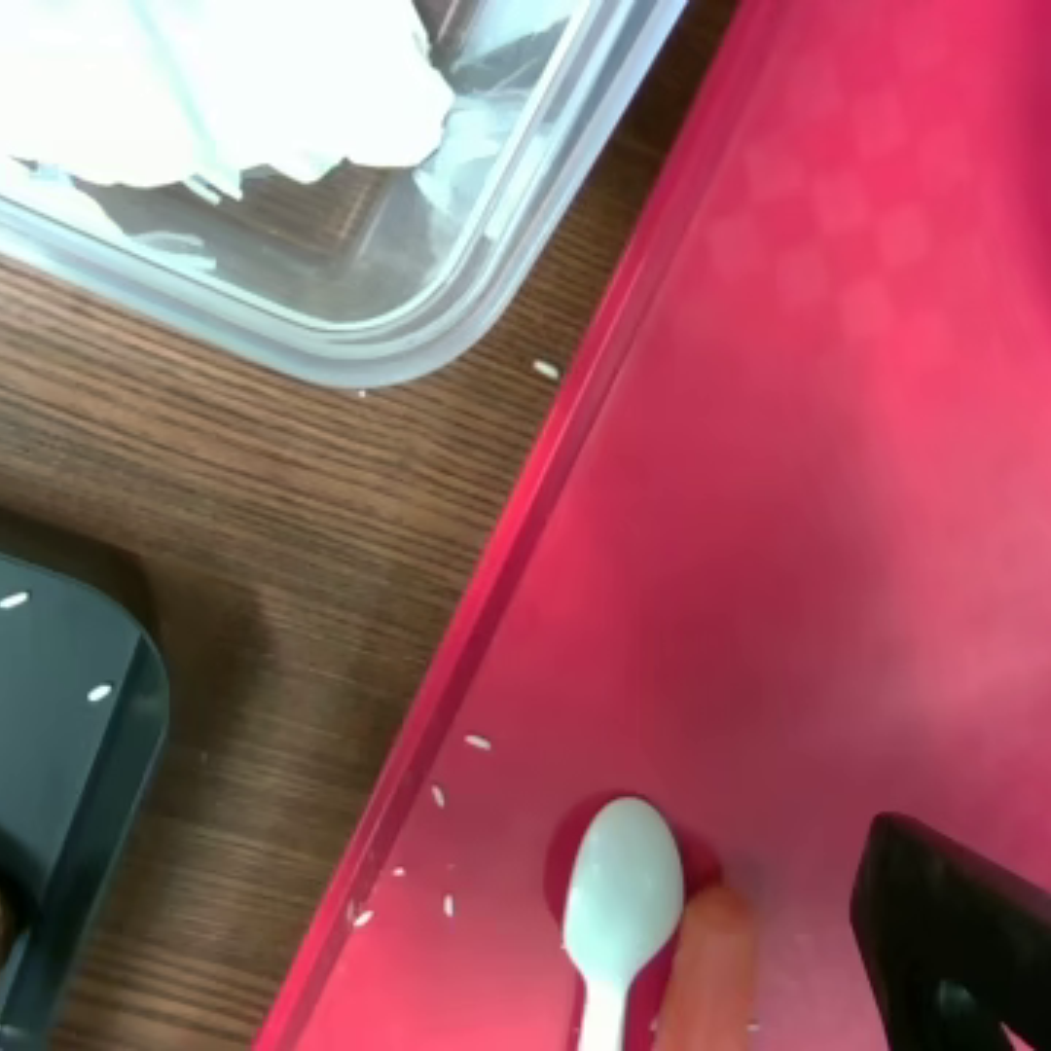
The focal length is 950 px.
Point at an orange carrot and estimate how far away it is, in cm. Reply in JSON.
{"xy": [713, 964], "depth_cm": 25.5}
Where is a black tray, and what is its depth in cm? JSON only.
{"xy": [68, 687], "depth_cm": 21.7}
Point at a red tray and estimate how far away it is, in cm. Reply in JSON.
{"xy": [871, 526], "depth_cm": 23.2}
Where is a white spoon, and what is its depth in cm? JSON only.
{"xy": [617, 912], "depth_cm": 24.7}
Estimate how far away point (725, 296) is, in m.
0.211
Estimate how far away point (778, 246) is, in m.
0.209
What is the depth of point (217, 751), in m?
0.230
